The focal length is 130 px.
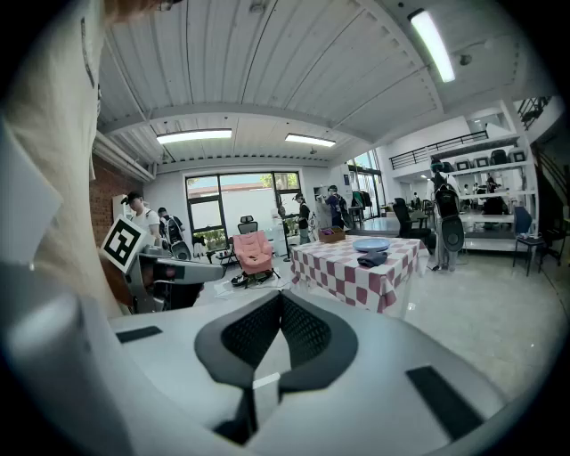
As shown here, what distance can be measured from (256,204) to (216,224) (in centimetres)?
130.4

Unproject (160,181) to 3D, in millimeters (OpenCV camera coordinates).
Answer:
(-3153, -1149, 2682)

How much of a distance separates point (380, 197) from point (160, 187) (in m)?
8.490

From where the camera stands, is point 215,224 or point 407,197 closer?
point 215,224

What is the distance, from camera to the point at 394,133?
232.3 centimetres

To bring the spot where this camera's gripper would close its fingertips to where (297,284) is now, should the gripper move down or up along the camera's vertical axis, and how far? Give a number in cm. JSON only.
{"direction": "down", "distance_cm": 47.9}

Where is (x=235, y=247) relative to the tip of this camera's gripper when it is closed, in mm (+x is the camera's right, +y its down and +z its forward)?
(-862, 342, 2279)

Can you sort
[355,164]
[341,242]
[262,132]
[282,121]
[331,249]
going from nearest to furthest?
[331,249]
[341,242]
[282,121]
[262,132]
[355,164]

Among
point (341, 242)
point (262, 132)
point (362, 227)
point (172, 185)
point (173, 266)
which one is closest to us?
point (173, 266)

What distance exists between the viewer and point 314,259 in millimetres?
864

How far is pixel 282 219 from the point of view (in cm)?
320.9

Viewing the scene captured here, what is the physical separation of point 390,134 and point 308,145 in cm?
216.2

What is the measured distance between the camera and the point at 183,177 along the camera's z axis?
9.744ft

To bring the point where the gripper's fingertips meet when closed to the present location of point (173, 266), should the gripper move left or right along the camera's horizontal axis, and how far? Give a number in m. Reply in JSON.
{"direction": "left", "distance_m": 0.148}

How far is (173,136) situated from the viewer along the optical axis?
4.835ft

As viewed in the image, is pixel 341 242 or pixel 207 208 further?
pixel 207 208

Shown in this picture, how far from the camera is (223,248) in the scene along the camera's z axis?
3620mm

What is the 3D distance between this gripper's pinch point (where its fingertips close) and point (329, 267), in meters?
0.712

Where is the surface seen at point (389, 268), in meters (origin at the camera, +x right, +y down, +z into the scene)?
(0.454, 0.183, 0.472)

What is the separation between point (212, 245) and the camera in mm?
3532

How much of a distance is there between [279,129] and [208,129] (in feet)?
4.700

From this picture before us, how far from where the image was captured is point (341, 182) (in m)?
4.882

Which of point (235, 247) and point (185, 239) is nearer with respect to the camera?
point (235, 247)

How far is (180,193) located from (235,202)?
1514mm

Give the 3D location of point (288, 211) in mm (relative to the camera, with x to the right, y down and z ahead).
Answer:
(167, -453, 4281)

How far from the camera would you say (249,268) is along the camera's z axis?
214.5 cm

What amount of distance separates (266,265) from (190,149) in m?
3.024
